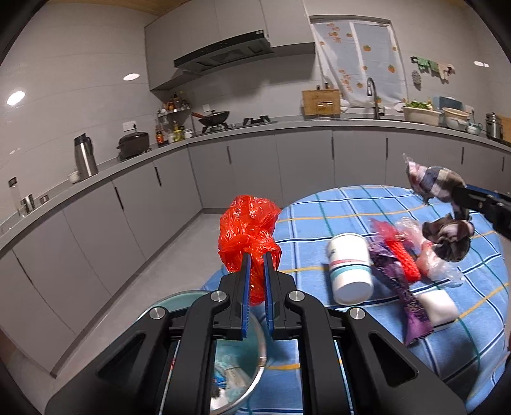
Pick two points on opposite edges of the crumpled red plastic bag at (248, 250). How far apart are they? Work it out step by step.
True size ~ 4.8 cm
Opposite edges: (218, 250), (281, 250)
Apparent size = 281 - 218 = 63 px
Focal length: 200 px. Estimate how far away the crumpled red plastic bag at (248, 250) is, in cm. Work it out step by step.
Depth = focal length * true size / apparent size = 200 * 4.8 / 63 = 15.2 cm
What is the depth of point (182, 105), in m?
1.929
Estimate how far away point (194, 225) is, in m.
1.793
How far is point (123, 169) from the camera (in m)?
1.051
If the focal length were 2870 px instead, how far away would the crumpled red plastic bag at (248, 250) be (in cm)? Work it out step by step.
Depth = focal length * true size / apparent size = 2870 * 4.8 / 63 = 218.7 cm
